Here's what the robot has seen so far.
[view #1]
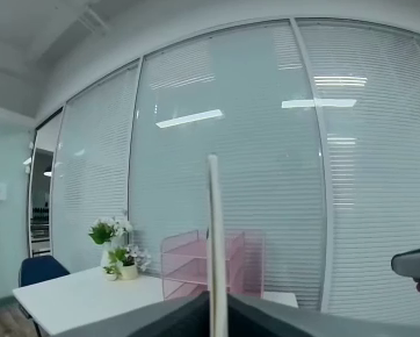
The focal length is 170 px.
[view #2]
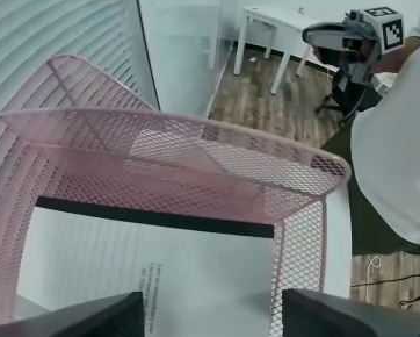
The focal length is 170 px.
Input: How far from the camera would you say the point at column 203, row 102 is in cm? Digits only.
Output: 118.7
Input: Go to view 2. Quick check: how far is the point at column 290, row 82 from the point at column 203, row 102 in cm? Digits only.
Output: 98.8
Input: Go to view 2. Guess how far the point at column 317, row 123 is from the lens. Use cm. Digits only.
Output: 138.7
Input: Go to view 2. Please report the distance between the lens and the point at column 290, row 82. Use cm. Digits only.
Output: 159.4
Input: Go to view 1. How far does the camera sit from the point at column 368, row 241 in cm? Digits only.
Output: 56.4
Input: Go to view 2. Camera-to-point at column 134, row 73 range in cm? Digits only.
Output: 41.8
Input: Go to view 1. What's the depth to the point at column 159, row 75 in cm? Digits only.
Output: 123.3
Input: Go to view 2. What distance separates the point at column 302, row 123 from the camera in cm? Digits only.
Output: 135.6
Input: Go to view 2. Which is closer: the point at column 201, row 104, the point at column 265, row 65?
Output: point at column 201, row 104
